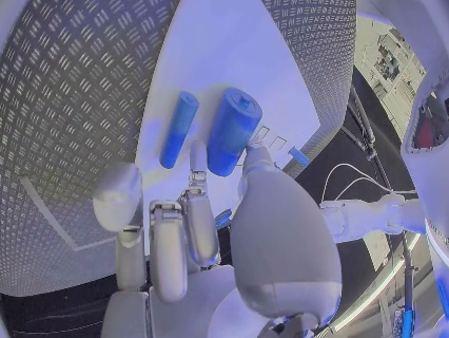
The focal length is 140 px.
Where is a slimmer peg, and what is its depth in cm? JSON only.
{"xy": [177, 128], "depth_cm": 8.8}
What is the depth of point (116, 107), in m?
0.07
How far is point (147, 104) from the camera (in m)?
0.08
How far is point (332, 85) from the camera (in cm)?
18.7
